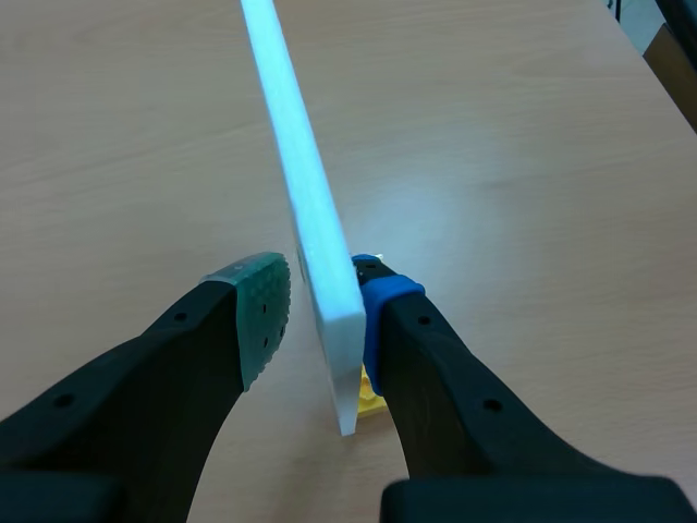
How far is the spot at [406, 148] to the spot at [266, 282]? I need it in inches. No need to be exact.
around 6 in
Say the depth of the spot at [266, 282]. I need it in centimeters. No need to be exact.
around 11 cm
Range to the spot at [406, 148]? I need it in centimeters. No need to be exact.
around 25 cm
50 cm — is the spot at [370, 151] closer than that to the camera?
yes
